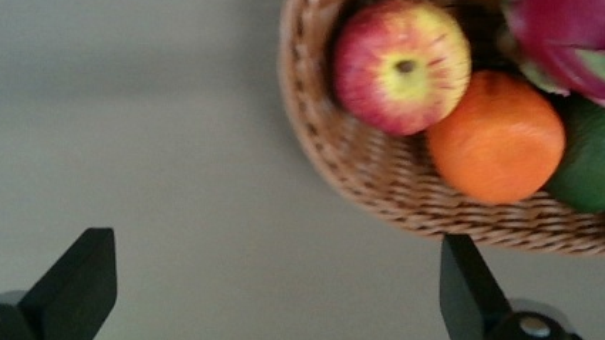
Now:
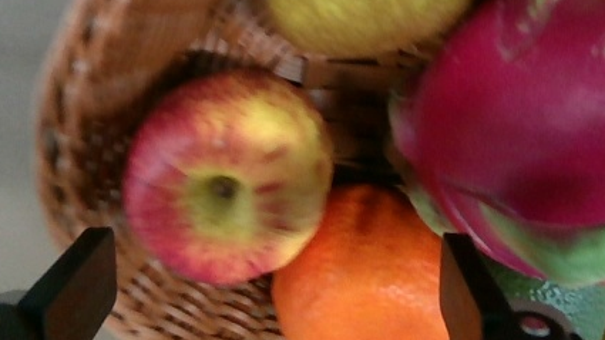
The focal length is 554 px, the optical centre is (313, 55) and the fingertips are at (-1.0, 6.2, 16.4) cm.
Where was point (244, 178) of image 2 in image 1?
[419, 58]
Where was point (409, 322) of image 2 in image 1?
[531, 146]
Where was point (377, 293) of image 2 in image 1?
[509, 129]
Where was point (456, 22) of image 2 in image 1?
out of view
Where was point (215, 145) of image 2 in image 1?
[401, 38]
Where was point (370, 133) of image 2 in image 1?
[482, 36]
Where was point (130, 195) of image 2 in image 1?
[346, 78]
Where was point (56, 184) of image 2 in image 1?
[297, 79]
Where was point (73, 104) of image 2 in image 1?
[308, 24]
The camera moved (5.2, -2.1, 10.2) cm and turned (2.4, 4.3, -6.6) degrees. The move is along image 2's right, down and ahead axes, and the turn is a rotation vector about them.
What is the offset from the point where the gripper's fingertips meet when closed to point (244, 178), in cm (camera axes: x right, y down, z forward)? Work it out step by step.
Match in image 1: (419, 58)
Lens distortion: small
Without the rotation = (419, 58) rotated by (-2.4, -4.3, 6.6) degrees = (374, 91)
Parallax in x = 374 - 244 = 130 px
Pixels from centre = 374 - 313 = 61 px
Depth = (focal length × move right - pixels from centre × move ahead) / parallax = (554 × 5.2 - 61 × 10.2) / 130 = (2880.8 - 622.2) / 130 = 2258.6 / 130 = 17.4 cm
Right of the camera = (x - centre x) × depth / focal length = (244 - 313) × 17.4 / 554 = -2.2 cm
Down from the camera = (y - centre y) × depth / focal length = (178 - 55) × 17.4 / 554 = 3.9 cm
From the fingertips = (right, down, depth) - fingertips = (-2.2, 3.9, 17.4) - (-1.0, 6.2, 16.4) = (-1.2, -2.3, 1.0) cm
Would the fingertips close on that exact spot? no
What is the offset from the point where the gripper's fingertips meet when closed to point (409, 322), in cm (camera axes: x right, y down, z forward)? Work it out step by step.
Match in image 1: (531, 146)
Lens distortion: small
Without the rotation = (531, 146) rotated by (-2.4, -4.3, 6.6) degrees = (473, 189)
Parallax in y = 189 - 322 = -133 px
Pixels from centre = 189 - 55 = 134 px
Depth = (focal length × move down - pixels from centre × move ahead) / parallax = (554 × (-2.1) - 134 × 10.2) / (-133) = (-1163.4 - 1366.8) / (-133) = -2530.2 / (-133) = 19.0 cm
Right of the camera = (x - centre x) × depth / focal length = (409 - 313) × 19.0 / 554 = 3.3 cm
Down from the camera = (y - centre y) × depth / focal length = (322 - 55) × 19.0 / 554 = 9.2 cm
From the fingertips = (right, down, depth) - fingertips = (3.3, 9.2, 19.0) - (-1.0, 6.2, 16.4) = (4.3, 3.0, 2.6) cm
Would the fingertips close on that exact spot? no
